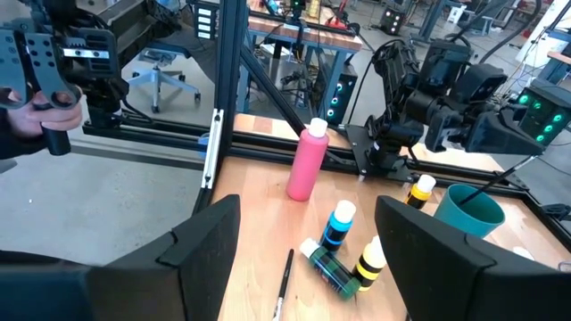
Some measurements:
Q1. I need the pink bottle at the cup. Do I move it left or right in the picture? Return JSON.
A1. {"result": "right"}

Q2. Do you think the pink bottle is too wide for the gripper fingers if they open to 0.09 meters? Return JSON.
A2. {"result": false}

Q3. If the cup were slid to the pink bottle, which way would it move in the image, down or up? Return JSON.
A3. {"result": "up"}

